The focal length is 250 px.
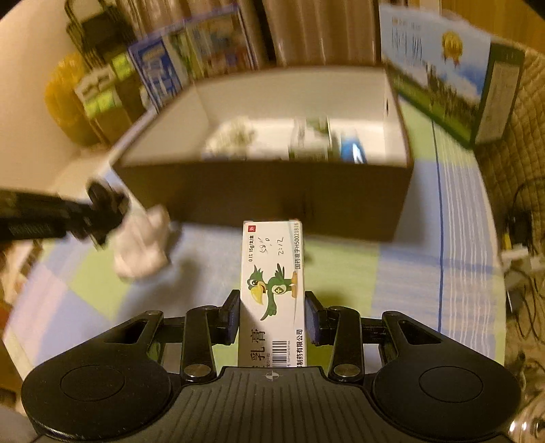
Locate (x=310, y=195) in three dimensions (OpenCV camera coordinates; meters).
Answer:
(0.035, -0.037, 0.230)

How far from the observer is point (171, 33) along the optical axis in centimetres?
40.5

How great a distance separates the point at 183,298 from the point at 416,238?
0.914ft

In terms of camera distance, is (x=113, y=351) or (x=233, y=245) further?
(x=233, y=245)

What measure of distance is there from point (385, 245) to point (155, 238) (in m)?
0.28

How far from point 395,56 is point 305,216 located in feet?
1.35

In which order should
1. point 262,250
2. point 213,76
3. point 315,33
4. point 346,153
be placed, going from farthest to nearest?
point 315,33, point 213,76, point 346,153, point 262,250

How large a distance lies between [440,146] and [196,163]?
1.219ft

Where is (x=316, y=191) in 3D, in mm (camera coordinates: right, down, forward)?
(39, -40, 225)

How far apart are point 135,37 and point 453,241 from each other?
2272 mm

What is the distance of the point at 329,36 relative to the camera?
41.30 inches

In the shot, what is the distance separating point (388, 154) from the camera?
1.020ft

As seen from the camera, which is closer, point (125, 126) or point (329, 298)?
point (329, 298)

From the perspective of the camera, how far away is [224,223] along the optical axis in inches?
12.54

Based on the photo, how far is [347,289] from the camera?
0.25 meters

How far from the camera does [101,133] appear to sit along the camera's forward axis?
1.18 m

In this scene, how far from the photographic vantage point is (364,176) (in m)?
0.19

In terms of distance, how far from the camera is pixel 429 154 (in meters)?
0.33

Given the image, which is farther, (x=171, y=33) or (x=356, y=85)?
(x=171, y=33)

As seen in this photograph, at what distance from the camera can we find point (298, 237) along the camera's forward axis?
146 millimetres

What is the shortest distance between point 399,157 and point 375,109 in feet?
0.66

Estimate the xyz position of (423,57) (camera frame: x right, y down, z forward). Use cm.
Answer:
(26.2, -30.9, 30.2)

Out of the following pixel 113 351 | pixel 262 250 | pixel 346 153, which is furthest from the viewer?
pixel 346 153
